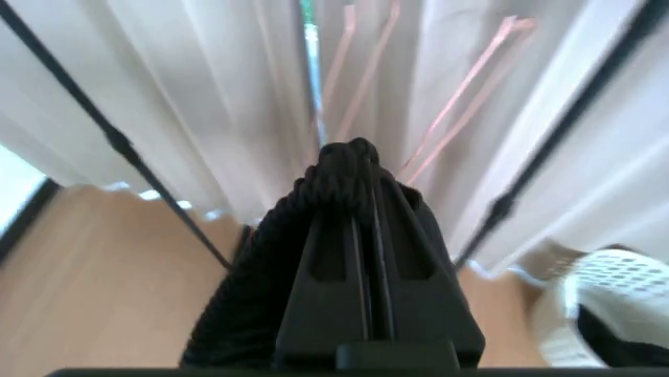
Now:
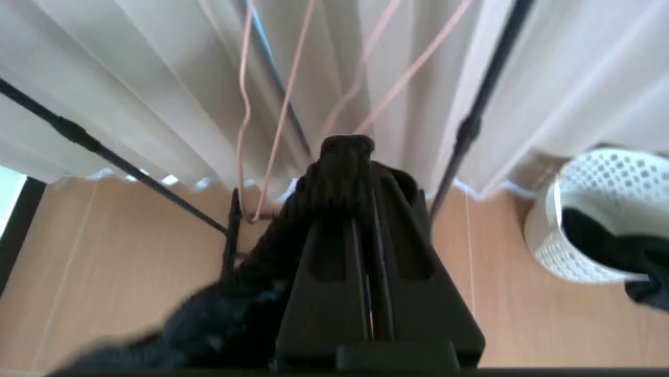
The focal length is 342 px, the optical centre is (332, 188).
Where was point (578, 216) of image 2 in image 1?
[587, 315]
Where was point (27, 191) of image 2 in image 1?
[41, 190]
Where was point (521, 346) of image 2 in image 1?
out of view
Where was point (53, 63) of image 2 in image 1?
[115, 79]
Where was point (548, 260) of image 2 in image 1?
[552, 356]
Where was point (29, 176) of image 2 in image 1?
[48, 176]
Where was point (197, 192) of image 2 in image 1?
[206, 221]
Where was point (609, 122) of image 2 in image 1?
[628, 225]
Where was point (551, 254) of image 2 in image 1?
[556, 351]
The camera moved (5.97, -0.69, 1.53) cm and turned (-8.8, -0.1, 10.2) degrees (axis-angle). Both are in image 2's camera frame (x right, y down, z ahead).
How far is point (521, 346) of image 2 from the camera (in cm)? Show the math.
Same point in image 1: out of view, so can't triangulate
Estimated depth: about 113.8 cm
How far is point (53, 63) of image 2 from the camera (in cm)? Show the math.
Same point in image 1: (115, 79)
Lens distortion: small
Corrected for the turn = (115, 79) rotated by (8.8, 0.1, -10.2) degrees = (83, 62)
Disparity in x = 83 - 53 = 30 px
Pixels from centre = 83 - 332 = -249 px
Depth = (focal length * move right - pixels from centre * move ahead) / disparity = (342 * 5.97 - (-249) * 1.53) / 30 = (2041.74 - (-380.97)) / 30 = 2422.71 / 30 = 80.8 cm
